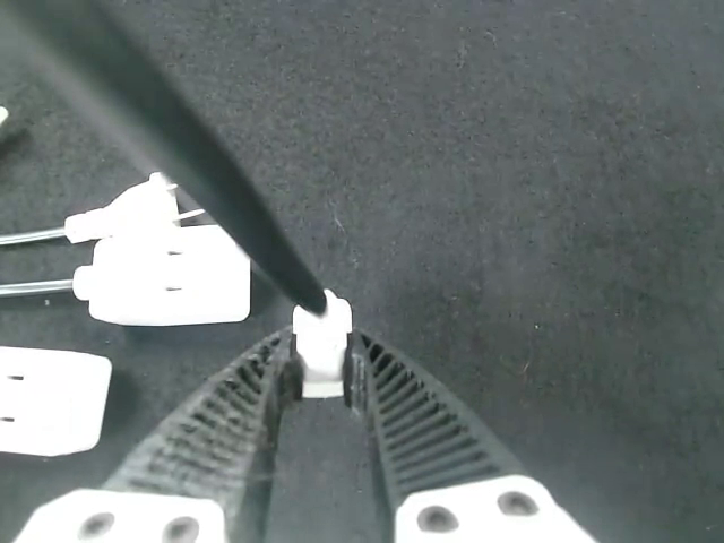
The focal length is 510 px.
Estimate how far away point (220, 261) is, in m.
0.16
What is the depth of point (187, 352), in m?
0.18
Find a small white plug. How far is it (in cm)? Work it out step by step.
Pixel: (320, 338)
Edge pixels: (296, 343), (347, 343)
Span in pixels = 347 − 296 = 51 px
Actual span ≈ 1.2 cm
Distance = focal length × actual span / span in pixels = 510 × 1.2 / 51 = 12.0 cm
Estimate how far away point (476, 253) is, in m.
0.19
